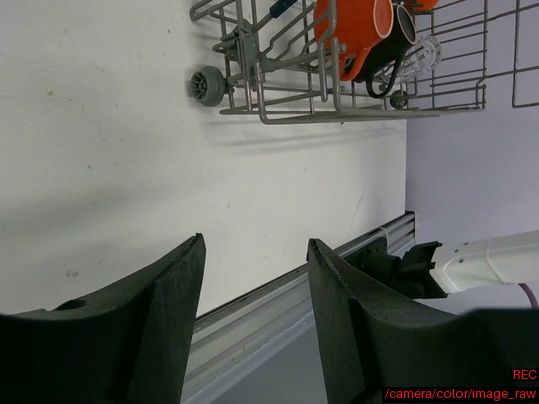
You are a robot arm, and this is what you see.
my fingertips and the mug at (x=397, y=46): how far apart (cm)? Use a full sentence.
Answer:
Measured at the fingertips, my distance to the mug at (x=397, y=46) is 35.1 cm.
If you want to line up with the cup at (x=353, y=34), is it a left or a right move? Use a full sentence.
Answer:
Relative to my fingers, the cup at (x=353, y=34) is on my right.
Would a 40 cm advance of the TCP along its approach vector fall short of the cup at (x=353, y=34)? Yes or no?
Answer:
no
